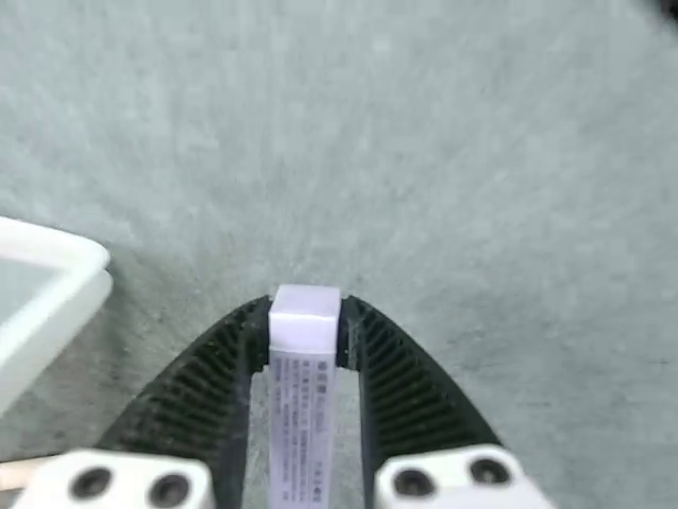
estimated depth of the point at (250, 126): 24.7 centimetres
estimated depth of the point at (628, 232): 27.0 centimetres
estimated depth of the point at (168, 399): 9.4 centimetres
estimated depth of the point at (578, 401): 26.2 centimetres
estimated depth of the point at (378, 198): 25.5 centimetres
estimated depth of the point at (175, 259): 24.9 centimetres
